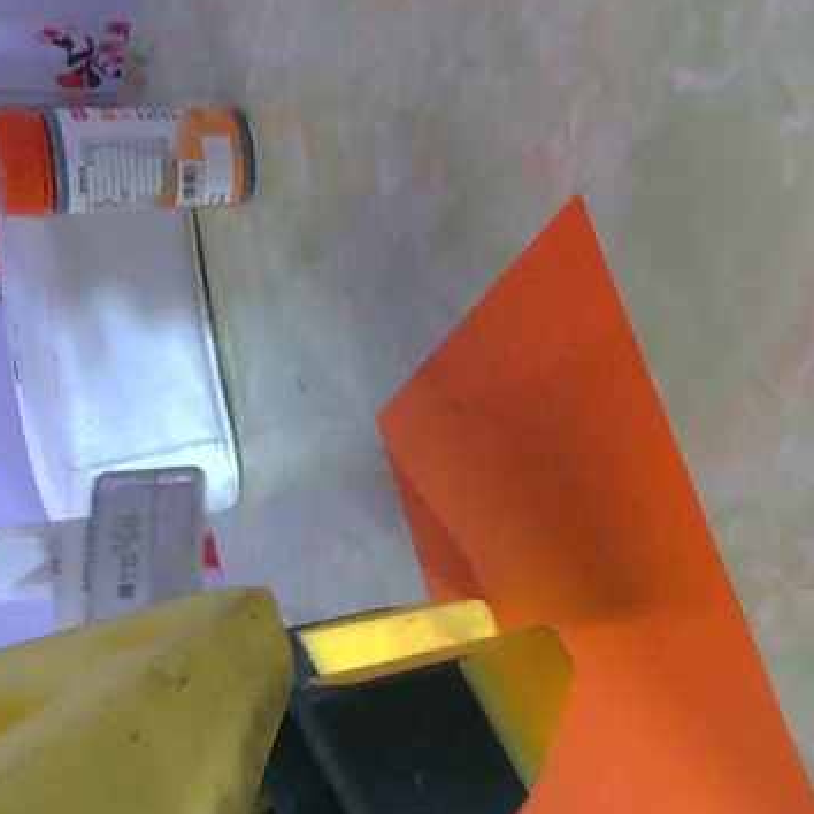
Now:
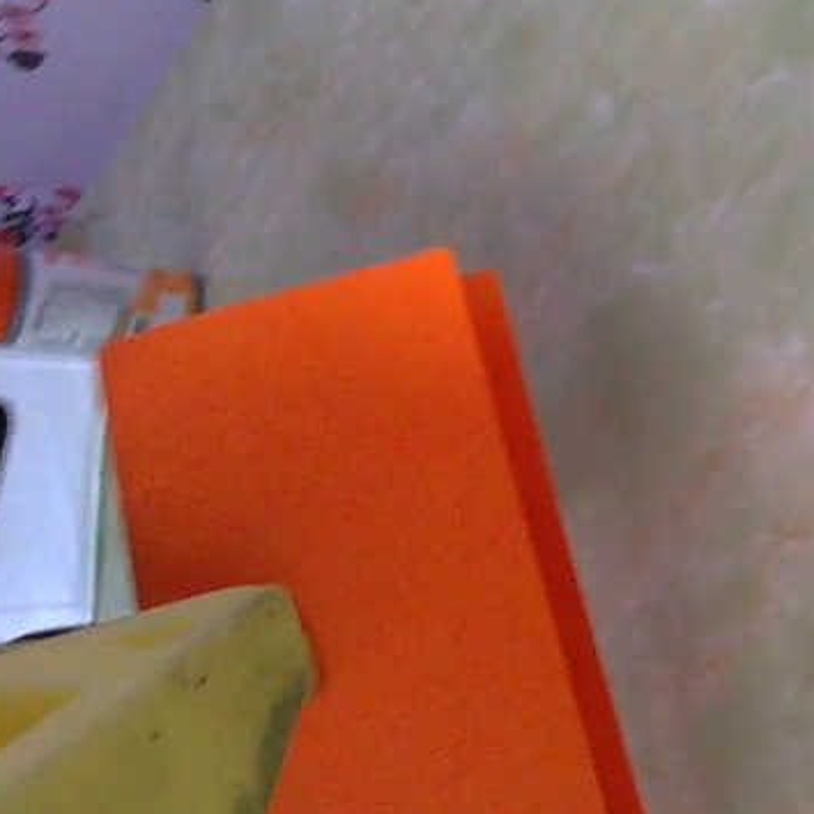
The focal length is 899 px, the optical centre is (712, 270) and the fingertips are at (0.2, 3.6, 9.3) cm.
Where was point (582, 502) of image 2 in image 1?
[658, 372]
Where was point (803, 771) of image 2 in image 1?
out of view
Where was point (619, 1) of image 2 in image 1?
out of view
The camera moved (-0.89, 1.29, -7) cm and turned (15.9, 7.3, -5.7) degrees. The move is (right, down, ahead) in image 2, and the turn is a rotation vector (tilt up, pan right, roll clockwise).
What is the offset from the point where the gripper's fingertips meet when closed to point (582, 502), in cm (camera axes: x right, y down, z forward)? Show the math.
Same point in image 1: (658, 372)
Lens distortion: small
Without the rotation = (658, 372) rotated by (-15.9, -7.3, 5.7) degrees = (508, 632)
Disparity in y = 632 - 502 = 130 px
Pixels from centre = 632 - 270 = 362 px
Depth = (focal length * move down - pixels from centre * move ahead) / disparity = (899 * 1.29 - 362 * (-7)) / 130 = (1159.71 - (-2534)) / 130 = 3693.71 / 130 = 28.4 cm
Right of the camera = (x - centre x) * depth / focal length = (582 - 712) * 28.4 / 899 = -4.1 cm
Down from the camera = (y - centre y) * depth / focal length = (502 - 270) * 28.4 / 899 = 7.3 cm
Offset = (right, down, depth) - fingertips = (-4.1, 7.3, 28.4) - (0.2, 3.6, 9.3) = (-4.3, 3.7, 19.1) cm
Between the fingers? no
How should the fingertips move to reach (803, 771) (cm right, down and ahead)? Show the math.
Same point in image 1: out of view, so can't triangulate
Depth ~ 22.0 cm
Right of the camera ~ 2.3 cm
Down from the camera ~ 12.4 cm
Offset = (right, down, depth) - fingertips = (2.3, 12.4, 22.0) - (0.2, 3.6, 9.3) = (2.1, 8.8, 12.7) cm
Between the fingers? no
